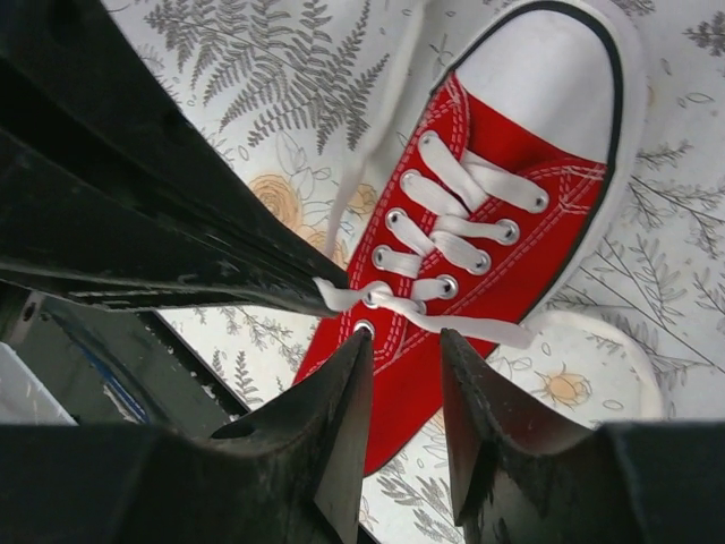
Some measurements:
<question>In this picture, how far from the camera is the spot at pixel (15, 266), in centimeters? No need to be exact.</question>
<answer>About 9 cm.</answer>
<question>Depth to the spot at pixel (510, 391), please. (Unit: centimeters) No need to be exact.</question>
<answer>About 9 cm.</answer>
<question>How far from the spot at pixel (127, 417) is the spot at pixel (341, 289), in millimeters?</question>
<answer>About 271 mm.</answer>
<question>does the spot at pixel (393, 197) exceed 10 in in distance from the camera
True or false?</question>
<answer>False.</answer>
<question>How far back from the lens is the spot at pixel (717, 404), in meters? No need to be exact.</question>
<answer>About 0.20 m.</answer>
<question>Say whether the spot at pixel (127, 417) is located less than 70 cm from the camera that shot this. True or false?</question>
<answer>True.</answer>
